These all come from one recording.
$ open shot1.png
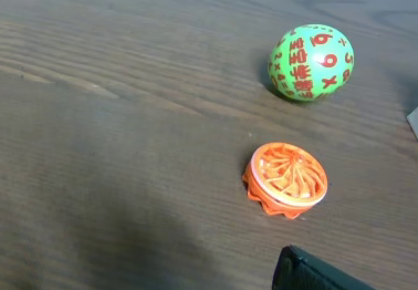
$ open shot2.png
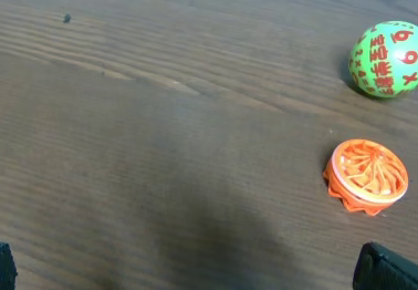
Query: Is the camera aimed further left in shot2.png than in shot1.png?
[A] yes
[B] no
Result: A
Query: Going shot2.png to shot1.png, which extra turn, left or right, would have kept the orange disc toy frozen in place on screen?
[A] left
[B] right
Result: A
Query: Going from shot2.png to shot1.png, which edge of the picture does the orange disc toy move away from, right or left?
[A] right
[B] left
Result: A
